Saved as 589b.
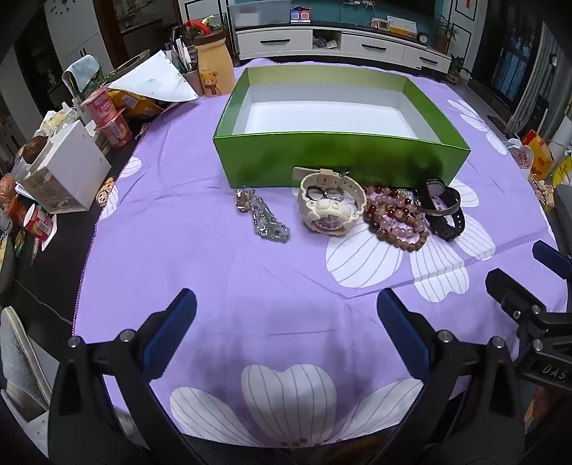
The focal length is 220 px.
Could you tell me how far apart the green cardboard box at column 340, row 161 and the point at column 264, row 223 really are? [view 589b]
0.096 m

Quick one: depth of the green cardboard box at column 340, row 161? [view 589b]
0.205 m

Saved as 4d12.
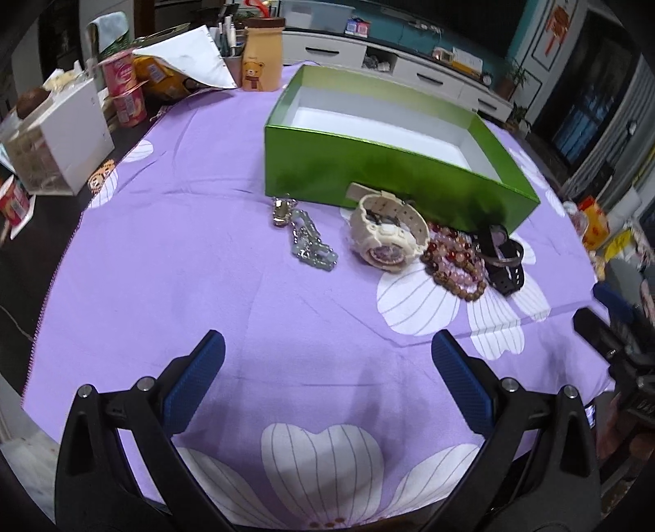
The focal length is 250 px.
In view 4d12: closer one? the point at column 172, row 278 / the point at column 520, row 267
the point at column 172, row 278

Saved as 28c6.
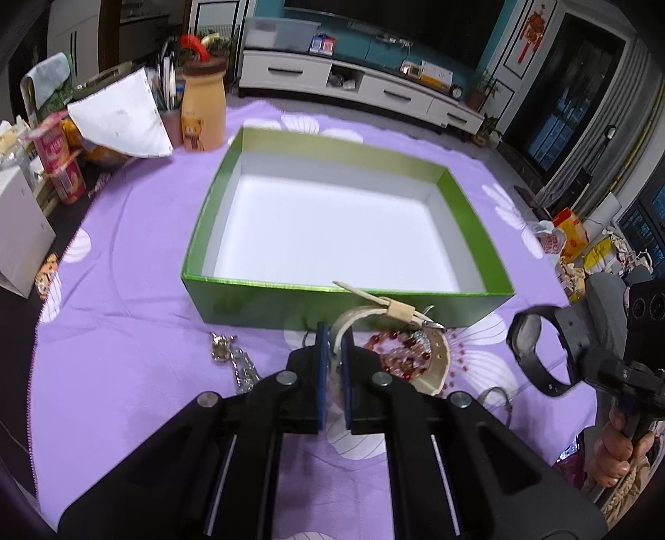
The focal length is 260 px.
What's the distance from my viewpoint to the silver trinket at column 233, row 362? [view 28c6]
0.172 m

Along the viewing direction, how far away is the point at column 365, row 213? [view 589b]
0.213 m

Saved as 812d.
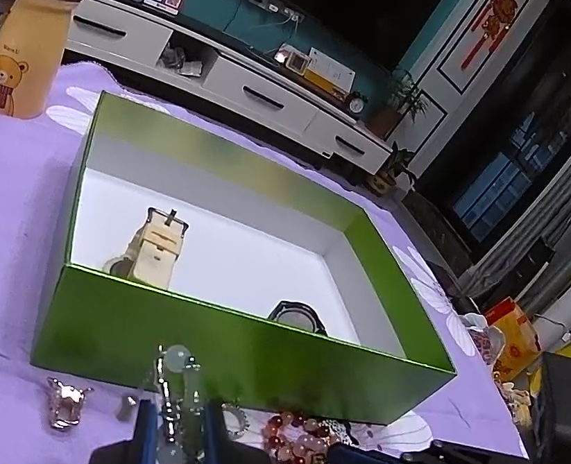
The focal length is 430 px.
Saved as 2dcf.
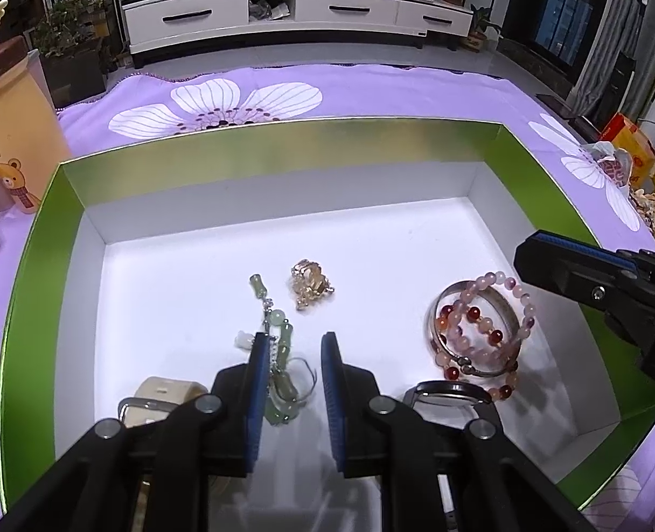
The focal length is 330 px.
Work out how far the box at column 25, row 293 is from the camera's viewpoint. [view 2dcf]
0.090 m

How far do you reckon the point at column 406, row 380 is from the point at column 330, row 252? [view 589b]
0.143 m

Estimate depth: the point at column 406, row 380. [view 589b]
0.135 m

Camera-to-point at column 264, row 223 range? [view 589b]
0.209 m

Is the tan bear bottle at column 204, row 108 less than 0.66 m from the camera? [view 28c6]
yes

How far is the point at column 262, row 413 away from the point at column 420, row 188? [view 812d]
3.167 m

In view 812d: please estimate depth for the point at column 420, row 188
3.190 m

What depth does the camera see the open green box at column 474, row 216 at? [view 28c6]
0.261 m

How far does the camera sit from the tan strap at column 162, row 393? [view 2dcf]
0.098 m

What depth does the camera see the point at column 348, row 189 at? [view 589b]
0.221 m

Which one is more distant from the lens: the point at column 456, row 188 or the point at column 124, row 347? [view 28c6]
the point at column 456, row 188

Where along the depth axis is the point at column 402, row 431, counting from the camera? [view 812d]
0.327 m

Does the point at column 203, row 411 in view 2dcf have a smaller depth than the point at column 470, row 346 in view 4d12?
yes

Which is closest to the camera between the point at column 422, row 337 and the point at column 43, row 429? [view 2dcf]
the point at column 43, row 429

